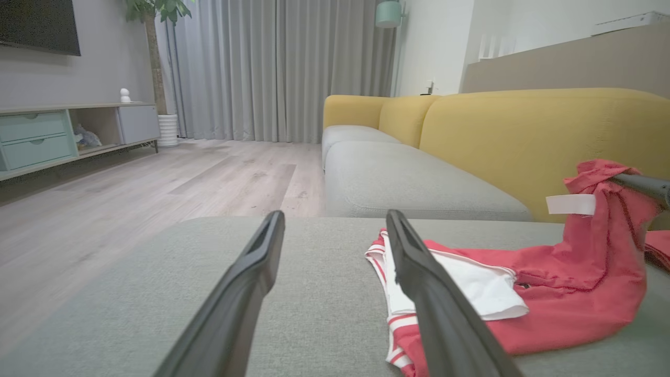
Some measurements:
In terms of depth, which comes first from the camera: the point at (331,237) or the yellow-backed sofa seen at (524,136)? The point at (331,237) sits closer.
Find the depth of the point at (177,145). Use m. About 3.035 m.
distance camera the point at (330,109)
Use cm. The camera is 281.1 cm from the point at (330,109).
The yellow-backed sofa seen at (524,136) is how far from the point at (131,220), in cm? I'd say 167.5 cm.
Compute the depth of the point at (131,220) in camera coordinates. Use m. I'd estimate 1.212 m.
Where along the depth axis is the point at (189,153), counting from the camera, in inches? Maybe 104.1 in.
